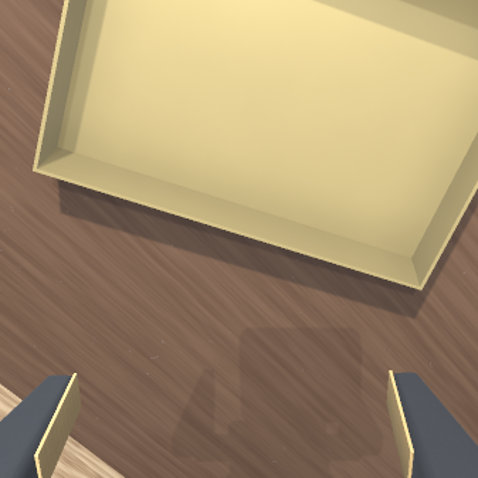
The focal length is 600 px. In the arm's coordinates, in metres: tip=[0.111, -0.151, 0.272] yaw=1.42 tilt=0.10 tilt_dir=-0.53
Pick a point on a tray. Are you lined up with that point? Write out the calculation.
Tray: at (277, 73)
Where the gripper would land: (276, 72)
Gap right in the picture ≈ 0.001 m
Gap up in the picture ≈ -0.001 m
Picture right, in the arm's axes = (cos(yaw), sin(yaw)) = (cos(1.42), sin(1.42)) = (0.150, 0.989)
Picture up, in the arm's axes = (-sin(yaw), cos(yaw)) = (-0.989, 0.150)
Move = gap right × picture right + gap up × picture up = 0.001 × (0.150, 0.989) + (-0.001) × (-0.989, 0.150) = (0.001, 0.001) m
Goal = tip + move = (0.111, -0.151) + (0.001, 0.001) = (0.112, -0.150) m
Distance to move = √(0.001² + 0.001²) = 0.001 m
Lined up (within 0.02 m)? 0.001 < 0.02, so yes
